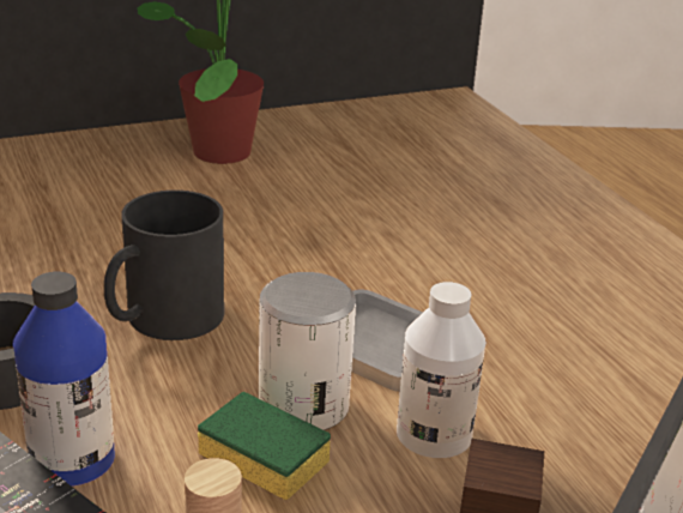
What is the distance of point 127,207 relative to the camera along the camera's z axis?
3.016 feet

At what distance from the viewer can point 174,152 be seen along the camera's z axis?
4.191ft

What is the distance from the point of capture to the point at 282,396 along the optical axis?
80.7 cm

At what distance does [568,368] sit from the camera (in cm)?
92.1

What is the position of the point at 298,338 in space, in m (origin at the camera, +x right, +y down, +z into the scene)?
(-0.032, 0.061, 0.776)

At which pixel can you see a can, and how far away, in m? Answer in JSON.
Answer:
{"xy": [307, 346], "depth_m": 0.780}

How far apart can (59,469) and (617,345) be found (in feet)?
1.660

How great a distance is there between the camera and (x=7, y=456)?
746mm

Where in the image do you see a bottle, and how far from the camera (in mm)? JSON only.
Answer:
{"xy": [441, 375], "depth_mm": 770}

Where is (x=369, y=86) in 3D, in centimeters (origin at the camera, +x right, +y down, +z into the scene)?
(3.9, -23.8, 146.2)

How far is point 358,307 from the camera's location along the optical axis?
0.986 meters

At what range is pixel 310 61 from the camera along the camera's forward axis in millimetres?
1407

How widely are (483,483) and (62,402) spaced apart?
0.295 meters

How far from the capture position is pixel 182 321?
920mm

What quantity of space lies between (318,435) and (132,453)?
0.473 ft
